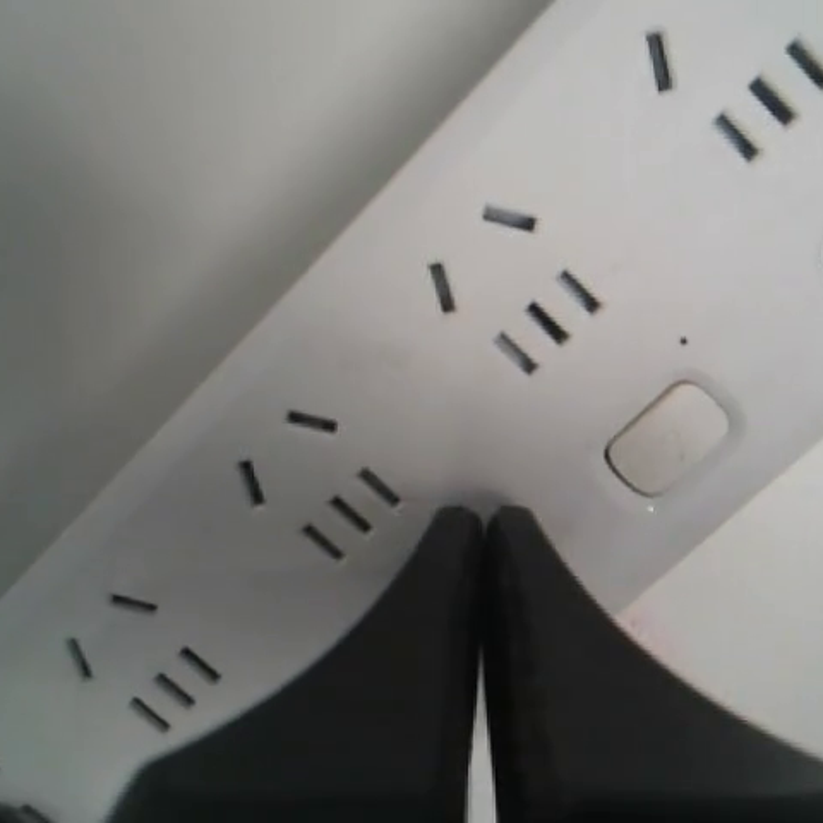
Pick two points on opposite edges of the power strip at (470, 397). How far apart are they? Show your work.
Real span ≈ 6.8 cm
Edge pixels: (336, 242), (638, 591)
Span in the image = sqrt((638 - 336)^2 + (591 - 242)^2) = 462 px
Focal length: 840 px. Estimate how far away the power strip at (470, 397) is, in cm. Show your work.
Depth = focal length * real span / span in the image = 840 * 6.8 / 462 = 12.4 cm
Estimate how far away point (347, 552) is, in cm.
12.6
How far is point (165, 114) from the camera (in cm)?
13.8
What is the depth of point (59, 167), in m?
0.14
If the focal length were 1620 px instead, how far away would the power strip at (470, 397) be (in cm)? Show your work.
Depth = focal length * real span / span in the image = 1620 * 6.8 / 462 = 23.8 cm
